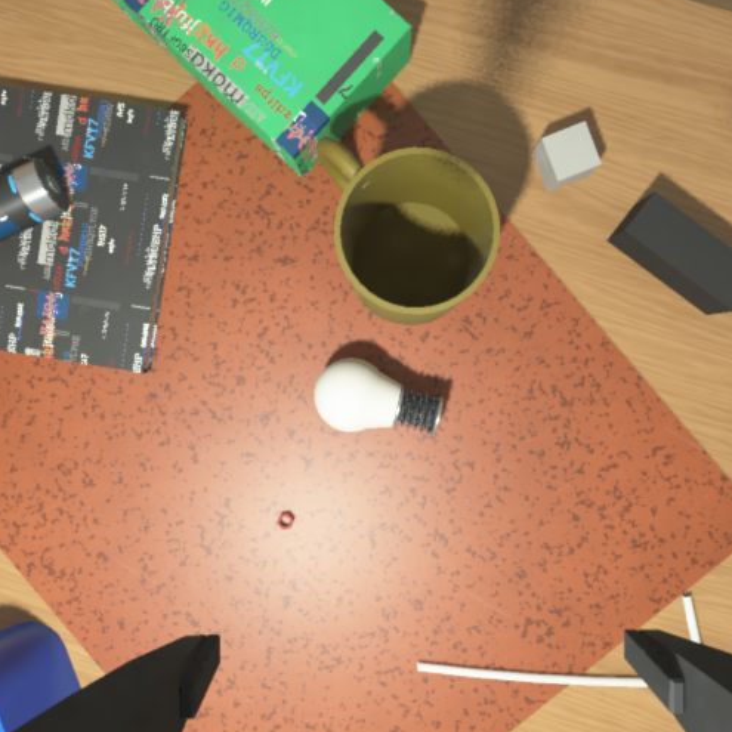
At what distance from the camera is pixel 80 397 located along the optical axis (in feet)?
1.432

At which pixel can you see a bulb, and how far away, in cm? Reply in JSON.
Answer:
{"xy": [371, 400], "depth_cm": 38.9}

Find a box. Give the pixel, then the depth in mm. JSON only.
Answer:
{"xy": [271, 42], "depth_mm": 383}

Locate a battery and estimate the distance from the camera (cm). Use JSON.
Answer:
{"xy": [8, 206], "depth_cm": 38.9}

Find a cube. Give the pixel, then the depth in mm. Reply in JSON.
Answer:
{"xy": [567, 157], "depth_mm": 398}

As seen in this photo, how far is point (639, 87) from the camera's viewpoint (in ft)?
1.385

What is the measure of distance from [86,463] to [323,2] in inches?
12.39

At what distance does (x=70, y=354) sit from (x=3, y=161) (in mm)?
126

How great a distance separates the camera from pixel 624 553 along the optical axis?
1.391ft

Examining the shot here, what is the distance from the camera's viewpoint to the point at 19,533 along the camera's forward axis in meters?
0.439

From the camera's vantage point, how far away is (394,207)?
0.424 metres

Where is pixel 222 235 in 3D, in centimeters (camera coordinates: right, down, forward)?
(-9.2, -8.3, 43.2)

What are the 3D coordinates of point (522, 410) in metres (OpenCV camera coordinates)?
(0.099, 0.028, 0.426)

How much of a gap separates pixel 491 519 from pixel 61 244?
32.0cm

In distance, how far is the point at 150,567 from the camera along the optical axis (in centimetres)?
43.6

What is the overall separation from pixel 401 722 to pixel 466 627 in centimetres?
7.5

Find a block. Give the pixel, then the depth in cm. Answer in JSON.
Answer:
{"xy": [685, 256], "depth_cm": 38.9}

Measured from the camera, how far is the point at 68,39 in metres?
0.436

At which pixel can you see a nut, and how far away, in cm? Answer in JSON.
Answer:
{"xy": [286, 515], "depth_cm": 42.7}

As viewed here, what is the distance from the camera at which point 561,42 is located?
424 millimetres
